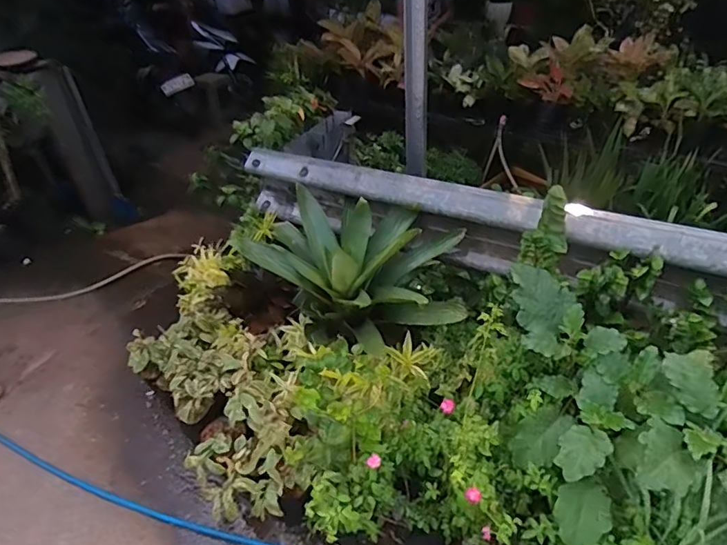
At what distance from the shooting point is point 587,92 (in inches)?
101.87

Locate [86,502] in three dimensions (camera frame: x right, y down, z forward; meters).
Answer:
(-0.873, 0.725, 1.650)

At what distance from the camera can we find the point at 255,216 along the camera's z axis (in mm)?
2018

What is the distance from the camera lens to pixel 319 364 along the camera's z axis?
4.329 ft

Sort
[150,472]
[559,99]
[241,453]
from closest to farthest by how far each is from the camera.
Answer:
[241,453], [150,472], [559,99]

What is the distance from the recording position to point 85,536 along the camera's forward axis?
157.6cm

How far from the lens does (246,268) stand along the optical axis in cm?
199.9

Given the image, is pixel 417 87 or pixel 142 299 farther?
pixel 142 299

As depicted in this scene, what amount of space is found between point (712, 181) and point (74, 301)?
2915 mm

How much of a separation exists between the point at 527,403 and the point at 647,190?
64.04 inches

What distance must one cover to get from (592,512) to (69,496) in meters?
1.543

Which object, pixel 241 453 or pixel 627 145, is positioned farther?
pixel 627 145

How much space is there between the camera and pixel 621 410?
4.073 feet

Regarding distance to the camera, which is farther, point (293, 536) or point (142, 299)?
point (142, 299)

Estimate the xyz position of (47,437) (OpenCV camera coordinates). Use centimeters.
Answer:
(-109.5, 57.1, 180.7)

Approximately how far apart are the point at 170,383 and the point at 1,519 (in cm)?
63.5

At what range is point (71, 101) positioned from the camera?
8.200 ft

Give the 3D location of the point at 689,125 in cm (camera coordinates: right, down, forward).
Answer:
(149.3, -67.6, 238.6)

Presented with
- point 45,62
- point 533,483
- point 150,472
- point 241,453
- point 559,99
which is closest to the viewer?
point 533,483

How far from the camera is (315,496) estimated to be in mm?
1195

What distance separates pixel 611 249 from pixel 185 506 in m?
1.465

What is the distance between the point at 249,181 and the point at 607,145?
1.737 meters

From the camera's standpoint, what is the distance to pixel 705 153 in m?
2.364
